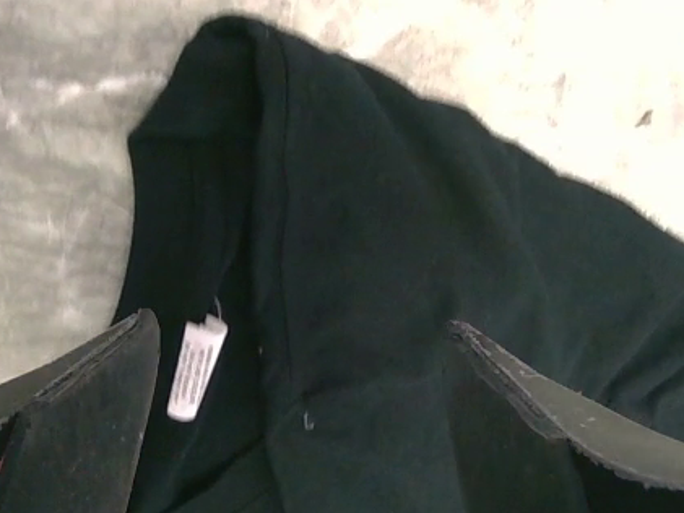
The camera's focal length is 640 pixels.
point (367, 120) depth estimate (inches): 8.6
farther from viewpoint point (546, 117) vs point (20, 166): point (546, 117)
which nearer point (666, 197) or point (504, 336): point (504, 336)
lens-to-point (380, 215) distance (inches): 9.1
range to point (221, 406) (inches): 8.8
